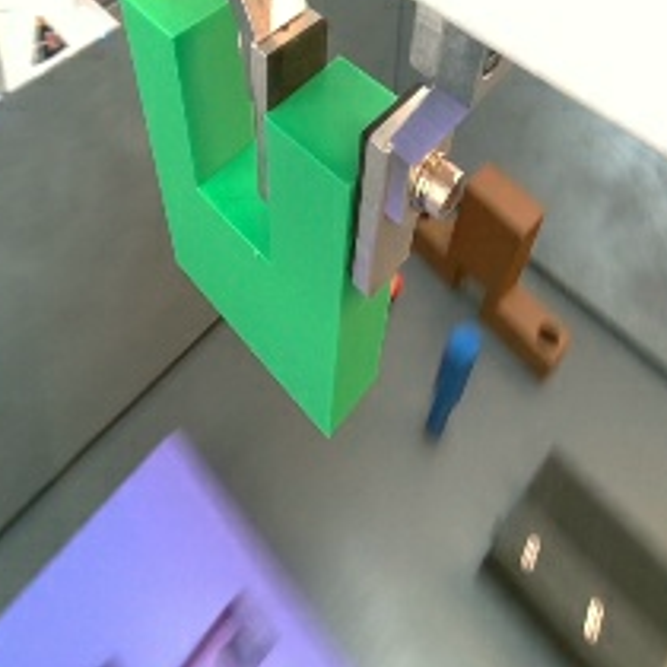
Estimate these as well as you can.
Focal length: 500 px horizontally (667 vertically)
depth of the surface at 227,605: 314 mm
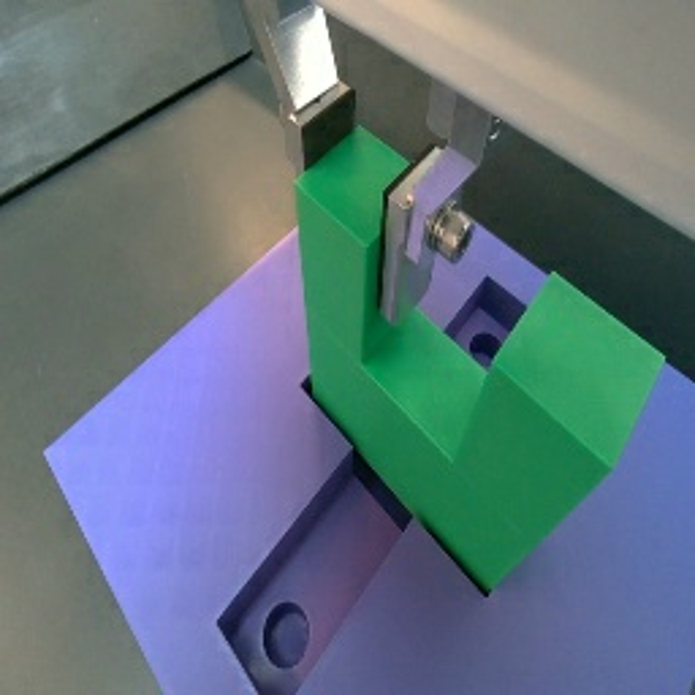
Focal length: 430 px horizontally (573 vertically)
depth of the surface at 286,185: 353 mm
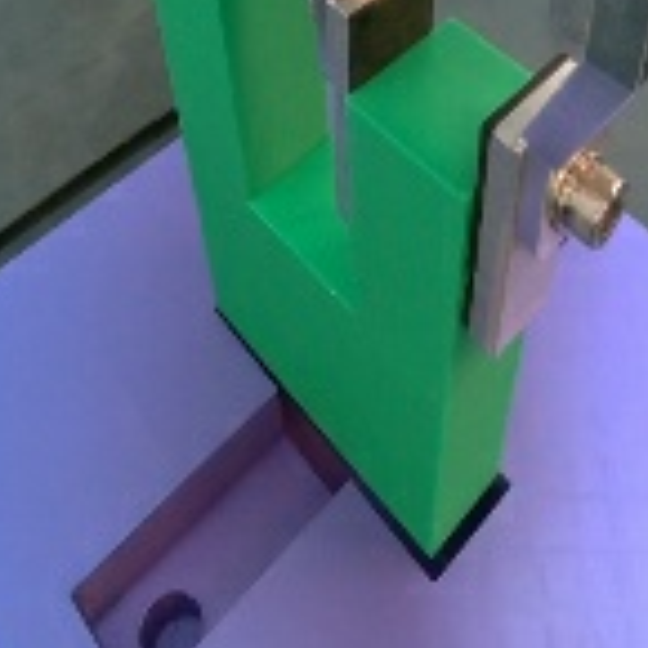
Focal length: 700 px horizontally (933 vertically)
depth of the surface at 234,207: 199 mm
